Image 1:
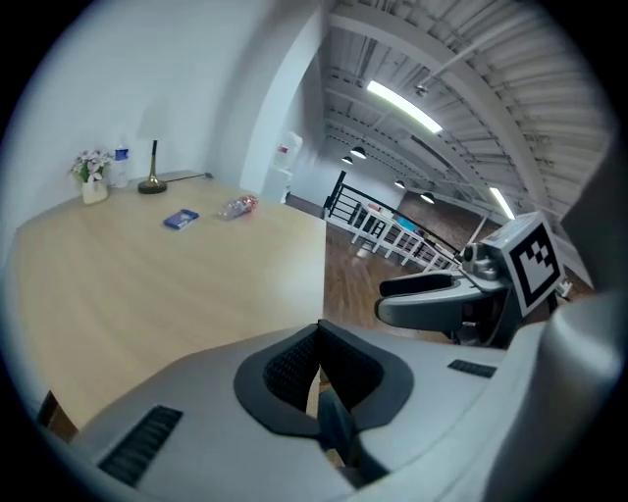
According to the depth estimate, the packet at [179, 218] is 33.8 centimetres from the camera.
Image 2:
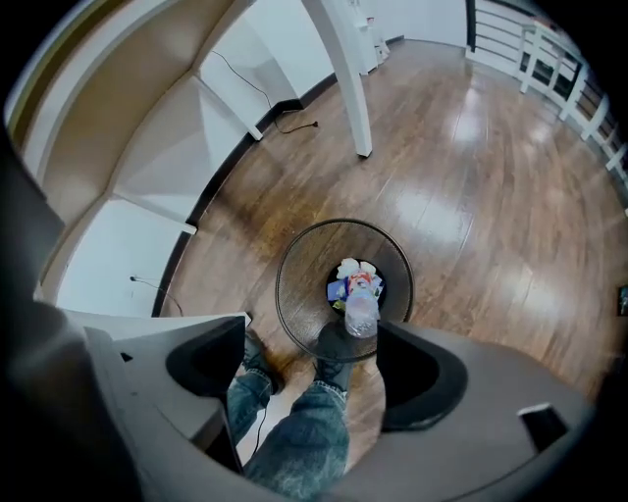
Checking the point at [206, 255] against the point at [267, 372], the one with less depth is the point at [267, 372].
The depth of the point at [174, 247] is 97.1 centimetres.
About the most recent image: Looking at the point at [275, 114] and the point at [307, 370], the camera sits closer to the point at [307, 370].
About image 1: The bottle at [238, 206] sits 48.0 centimetres from the camera.
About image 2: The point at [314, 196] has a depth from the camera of 61.7 centimetres.
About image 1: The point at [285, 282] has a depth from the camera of 34.3 centimetres.
